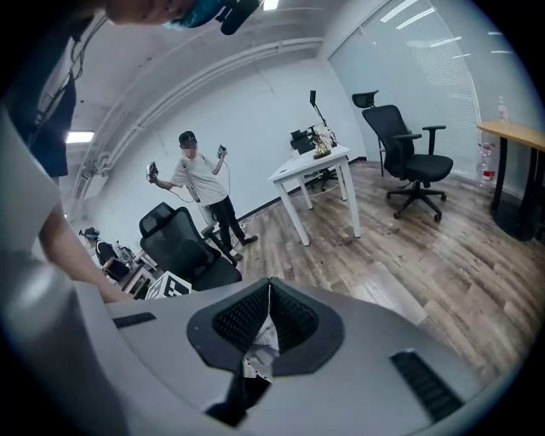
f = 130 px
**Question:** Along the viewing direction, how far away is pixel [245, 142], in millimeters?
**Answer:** Its depth is about 2264 mm.

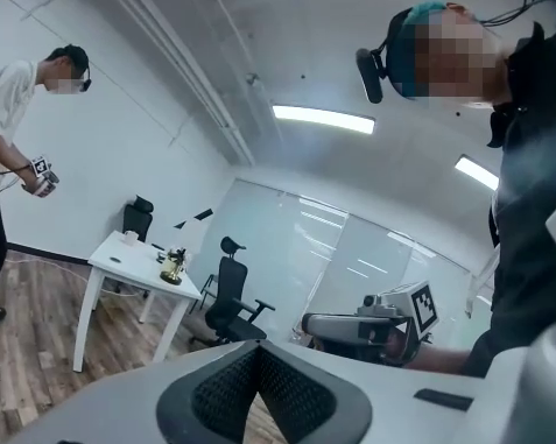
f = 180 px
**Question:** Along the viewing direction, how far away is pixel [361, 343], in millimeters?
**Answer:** Its depth is about 180 mm.

